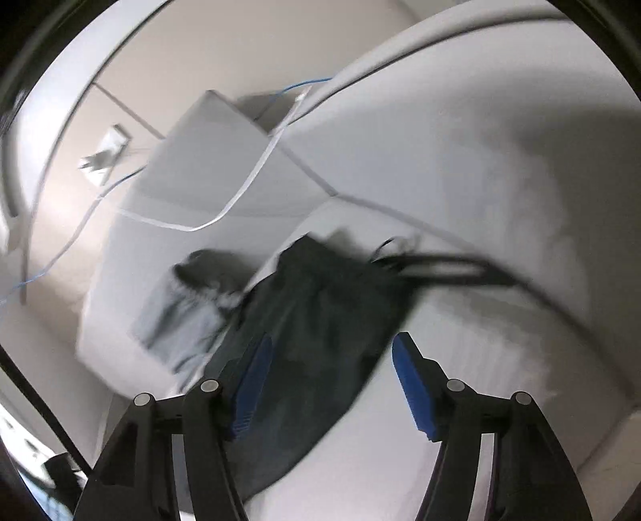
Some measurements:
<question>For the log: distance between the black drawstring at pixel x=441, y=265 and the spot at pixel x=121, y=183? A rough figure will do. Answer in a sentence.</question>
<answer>It comes to 85 cm.</answer>
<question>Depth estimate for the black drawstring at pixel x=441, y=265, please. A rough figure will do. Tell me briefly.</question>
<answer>About 20 cm.</answer>
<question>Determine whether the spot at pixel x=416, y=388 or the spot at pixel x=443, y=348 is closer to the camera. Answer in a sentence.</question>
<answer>That's the spot at pixel x=416, y=388.</answer>
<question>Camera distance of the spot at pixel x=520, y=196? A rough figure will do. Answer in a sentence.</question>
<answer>I'd say 12 cm.</answer>
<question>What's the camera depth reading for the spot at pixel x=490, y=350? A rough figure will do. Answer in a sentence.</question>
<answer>The spot at pixel x=490, y=350 sits about 14 cm away.</answer>
